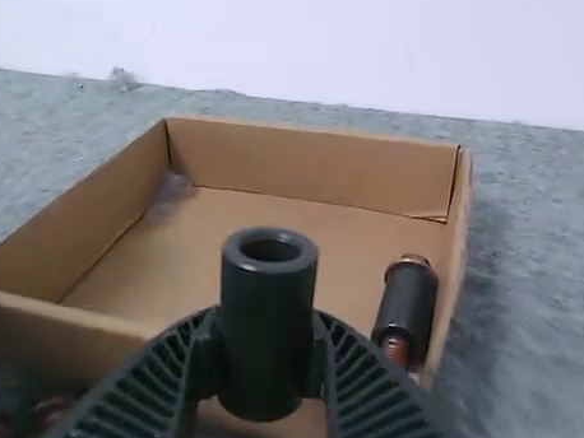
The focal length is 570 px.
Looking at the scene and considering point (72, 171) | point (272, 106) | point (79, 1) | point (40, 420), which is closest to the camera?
point (40, 420)

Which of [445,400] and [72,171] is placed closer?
[445,400]

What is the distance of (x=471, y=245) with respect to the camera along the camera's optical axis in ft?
0.853

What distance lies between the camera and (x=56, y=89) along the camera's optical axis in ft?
1.661

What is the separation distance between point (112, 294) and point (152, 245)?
3.5 centimetres

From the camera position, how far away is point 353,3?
385 millimetres

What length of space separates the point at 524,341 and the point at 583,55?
218mm

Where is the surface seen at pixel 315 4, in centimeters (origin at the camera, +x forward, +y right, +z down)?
(39.6, 1.6, -14.9)

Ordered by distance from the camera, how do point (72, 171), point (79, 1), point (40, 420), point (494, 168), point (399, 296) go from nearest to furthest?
point (40, 420), point (399, 296), point (494, 168), point (72, 171), point (79, 1)

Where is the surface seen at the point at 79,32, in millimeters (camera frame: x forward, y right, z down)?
(499, -184, -162)

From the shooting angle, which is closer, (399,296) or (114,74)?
(399,296)

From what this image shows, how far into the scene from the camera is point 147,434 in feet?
0.282

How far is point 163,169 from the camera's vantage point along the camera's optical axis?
0.294 meters

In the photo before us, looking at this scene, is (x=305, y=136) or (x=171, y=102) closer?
(x=305, y=136)

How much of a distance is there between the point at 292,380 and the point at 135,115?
360 mm

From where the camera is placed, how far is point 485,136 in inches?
14.22

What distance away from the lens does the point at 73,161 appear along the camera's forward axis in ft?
1.201

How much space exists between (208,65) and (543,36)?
0.248m

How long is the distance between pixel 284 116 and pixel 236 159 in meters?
0.127

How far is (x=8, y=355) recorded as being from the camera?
0.647ft

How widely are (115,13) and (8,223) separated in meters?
0.243

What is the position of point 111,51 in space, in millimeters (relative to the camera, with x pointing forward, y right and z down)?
(495, -155, -145)

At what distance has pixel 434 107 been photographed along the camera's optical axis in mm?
397
